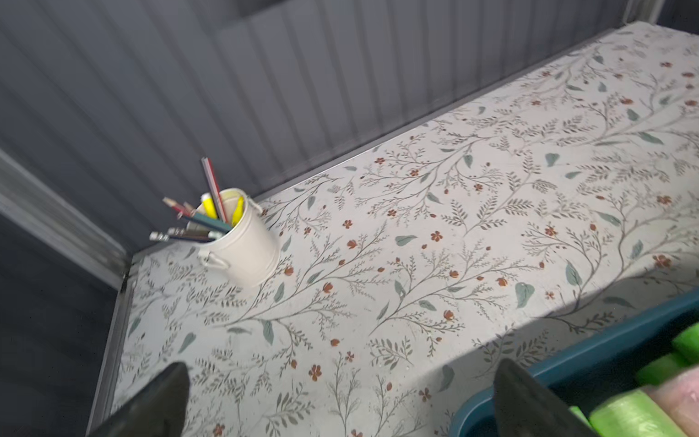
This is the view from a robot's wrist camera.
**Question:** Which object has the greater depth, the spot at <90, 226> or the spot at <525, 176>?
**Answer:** spot at <90, 226>

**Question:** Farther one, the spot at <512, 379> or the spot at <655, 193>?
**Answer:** spot at <655, 193>

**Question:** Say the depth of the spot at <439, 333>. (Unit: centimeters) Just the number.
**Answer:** 37.1

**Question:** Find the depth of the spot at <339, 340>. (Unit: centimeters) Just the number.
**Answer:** 39.6

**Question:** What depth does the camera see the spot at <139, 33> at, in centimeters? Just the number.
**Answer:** 40.2

